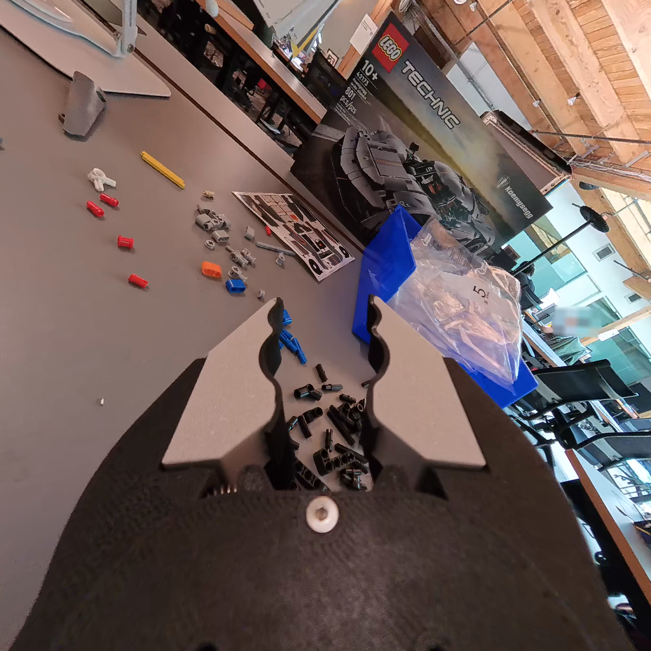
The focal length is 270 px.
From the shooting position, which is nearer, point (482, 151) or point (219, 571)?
point (219, 571)

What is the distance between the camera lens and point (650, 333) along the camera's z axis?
16.329 ft

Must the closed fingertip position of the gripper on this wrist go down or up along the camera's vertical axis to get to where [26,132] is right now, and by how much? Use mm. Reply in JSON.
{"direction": "up", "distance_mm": 118}

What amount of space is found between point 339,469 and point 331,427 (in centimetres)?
3.2

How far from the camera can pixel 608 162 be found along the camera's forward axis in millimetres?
4931

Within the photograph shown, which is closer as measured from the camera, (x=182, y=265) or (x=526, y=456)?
(x=526, y=456)

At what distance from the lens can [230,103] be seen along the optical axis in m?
0.531

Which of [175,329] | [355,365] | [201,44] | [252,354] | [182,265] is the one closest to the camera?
[252,354]

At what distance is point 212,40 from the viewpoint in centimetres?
196.3

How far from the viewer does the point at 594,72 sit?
13.173ft

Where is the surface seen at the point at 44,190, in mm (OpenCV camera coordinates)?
(-177, -85, 172)

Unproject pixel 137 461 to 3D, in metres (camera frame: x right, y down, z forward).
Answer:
(-0.042, 0.030, 0.061)

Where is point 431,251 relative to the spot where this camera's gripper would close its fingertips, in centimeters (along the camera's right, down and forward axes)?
(14.8, -9.0, 23.2)

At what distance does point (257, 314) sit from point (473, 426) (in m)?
0.085

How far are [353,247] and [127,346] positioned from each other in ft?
1.384

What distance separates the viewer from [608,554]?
2.923 feet

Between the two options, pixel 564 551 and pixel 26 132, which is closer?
pixel 564 551

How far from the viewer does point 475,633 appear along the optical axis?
0.038 metres

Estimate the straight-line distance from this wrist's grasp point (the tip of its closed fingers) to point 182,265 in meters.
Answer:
0.129

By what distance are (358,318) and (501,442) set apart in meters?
0.257

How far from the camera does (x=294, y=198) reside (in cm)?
45.4

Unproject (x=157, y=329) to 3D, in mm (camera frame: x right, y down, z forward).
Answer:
(-103, 2, 167)

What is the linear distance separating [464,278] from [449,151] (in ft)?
0.743

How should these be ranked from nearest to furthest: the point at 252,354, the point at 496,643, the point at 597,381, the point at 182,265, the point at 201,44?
the point at 496,643, the point at 252,354, the point at 182,265, the point at 201,44, the point at 597,381

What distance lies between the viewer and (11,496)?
96 millimetres

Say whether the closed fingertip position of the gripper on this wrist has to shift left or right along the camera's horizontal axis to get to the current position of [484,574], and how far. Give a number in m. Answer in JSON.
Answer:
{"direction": "right", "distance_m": 0.024}

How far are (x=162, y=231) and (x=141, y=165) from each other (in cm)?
8.7
